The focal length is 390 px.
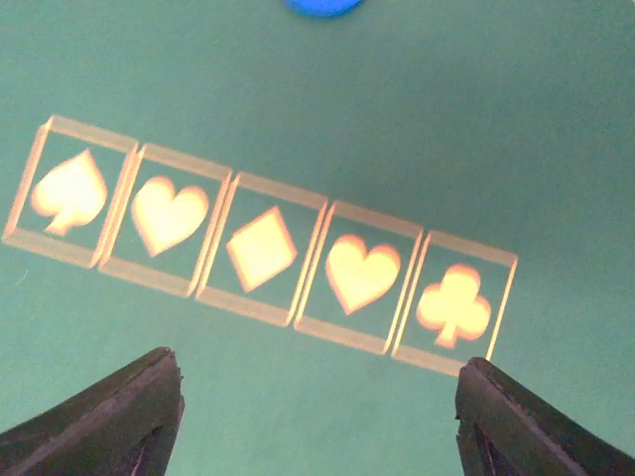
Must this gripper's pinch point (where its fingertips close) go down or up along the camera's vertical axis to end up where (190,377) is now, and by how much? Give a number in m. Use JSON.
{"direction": "down", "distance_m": 0.028}

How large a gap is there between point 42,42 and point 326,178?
14.5 cm

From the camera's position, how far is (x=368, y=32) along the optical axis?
0.589ft

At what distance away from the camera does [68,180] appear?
173 millimetres

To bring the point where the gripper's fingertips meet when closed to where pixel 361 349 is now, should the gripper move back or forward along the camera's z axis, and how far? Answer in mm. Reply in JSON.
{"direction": "forward", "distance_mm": 79}

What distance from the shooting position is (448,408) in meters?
0.174

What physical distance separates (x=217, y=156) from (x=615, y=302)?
194 mm

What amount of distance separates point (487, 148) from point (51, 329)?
0.214m

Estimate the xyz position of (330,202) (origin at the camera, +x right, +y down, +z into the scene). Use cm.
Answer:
(0.6, -1.6, 17.6)

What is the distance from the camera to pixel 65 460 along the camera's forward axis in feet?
0.184

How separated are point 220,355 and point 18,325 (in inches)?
3.60

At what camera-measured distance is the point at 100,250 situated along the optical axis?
173mm

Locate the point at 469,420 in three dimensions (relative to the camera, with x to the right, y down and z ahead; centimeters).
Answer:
(3.5, 4.2, 8.8)

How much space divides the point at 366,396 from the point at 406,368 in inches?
0.85

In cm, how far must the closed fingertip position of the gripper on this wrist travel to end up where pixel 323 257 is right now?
8.4

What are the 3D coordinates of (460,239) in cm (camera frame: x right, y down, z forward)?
(6.5, 0.1, 17.7)

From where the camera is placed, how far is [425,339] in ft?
0.573

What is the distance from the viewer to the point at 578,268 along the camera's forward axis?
17.7cm

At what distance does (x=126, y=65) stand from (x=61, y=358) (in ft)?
0.445

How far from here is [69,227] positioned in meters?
0.173

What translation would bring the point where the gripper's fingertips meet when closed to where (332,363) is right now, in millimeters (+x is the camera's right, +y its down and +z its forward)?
(6, 23, 78)

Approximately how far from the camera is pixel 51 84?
0.176 metres
